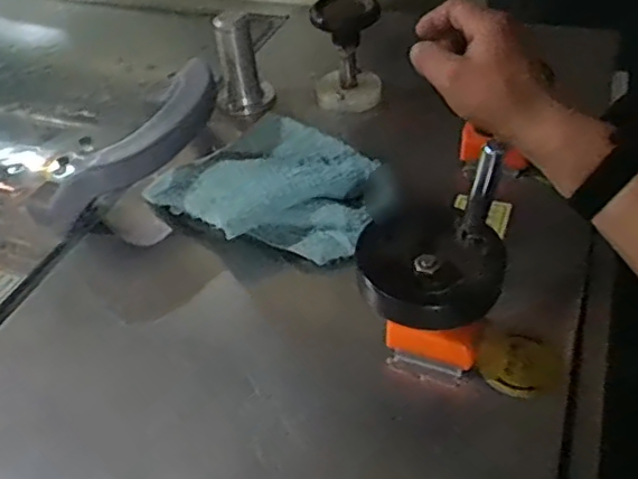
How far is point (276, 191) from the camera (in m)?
0.574
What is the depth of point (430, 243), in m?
0.367
